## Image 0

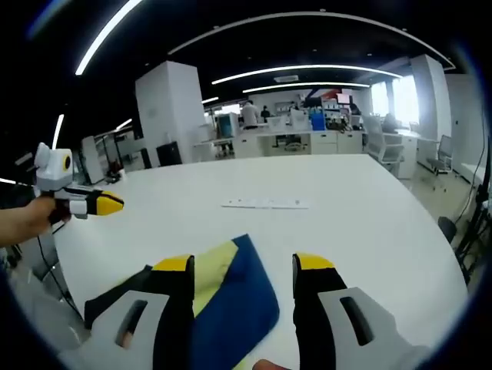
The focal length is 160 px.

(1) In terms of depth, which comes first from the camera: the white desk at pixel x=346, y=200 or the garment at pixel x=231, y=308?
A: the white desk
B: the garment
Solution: B
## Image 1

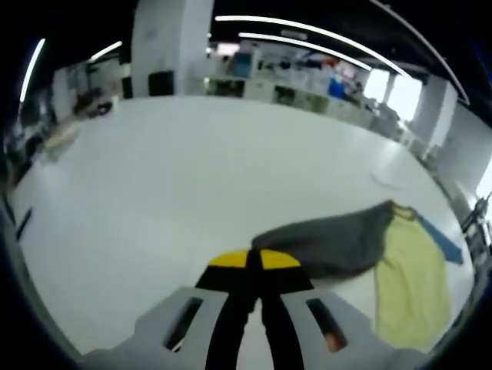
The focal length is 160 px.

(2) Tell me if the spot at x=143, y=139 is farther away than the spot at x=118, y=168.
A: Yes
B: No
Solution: A
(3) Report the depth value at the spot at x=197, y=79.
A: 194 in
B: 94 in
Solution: B
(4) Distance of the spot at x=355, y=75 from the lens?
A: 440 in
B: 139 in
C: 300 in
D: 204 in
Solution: B
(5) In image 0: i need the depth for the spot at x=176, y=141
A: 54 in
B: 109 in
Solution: B
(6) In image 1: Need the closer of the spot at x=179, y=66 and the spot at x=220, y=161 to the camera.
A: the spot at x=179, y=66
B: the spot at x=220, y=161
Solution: B
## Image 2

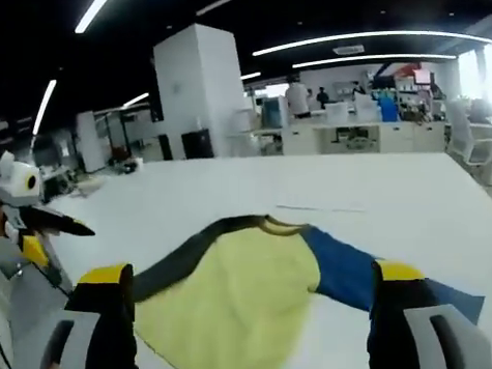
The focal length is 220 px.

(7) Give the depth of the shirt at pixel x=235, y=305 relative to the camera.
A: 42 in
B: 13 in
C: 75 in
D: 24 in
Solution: B
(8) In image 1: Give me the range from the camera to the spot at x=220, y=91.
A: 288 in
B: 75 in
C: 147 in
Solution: C
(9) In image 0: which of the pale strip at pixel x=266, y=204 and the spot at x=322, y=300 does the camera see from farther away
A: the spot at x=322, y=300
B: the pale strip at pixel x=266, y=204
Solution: B
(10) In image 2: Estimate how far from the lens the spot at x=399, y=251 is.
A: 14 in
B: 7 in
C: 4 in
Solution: A
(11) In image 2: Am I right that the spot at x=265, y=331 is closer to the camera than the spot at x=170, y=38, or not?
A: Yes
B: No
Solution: A
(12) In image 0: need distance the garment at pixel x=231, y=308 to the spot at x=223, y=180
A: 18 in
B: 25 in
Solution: B
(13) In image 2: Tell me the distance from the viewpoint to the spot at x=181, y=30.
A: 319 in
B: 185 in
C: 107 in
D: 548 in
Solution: C
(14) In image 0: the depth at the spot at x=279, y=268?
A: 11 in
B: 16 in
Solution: A
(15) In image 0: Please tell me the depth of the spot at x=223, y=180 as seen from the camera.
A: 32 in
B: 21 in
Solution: A
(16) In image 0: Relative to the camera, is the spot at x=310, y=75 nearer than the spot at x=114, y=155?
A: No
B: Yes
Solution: B
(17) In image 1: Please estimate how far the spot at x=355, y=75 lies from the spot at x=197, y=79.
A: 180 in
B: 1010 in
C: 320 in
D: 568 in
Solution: A
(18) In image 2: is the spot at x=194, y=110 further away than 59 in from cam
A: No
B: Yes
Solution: B
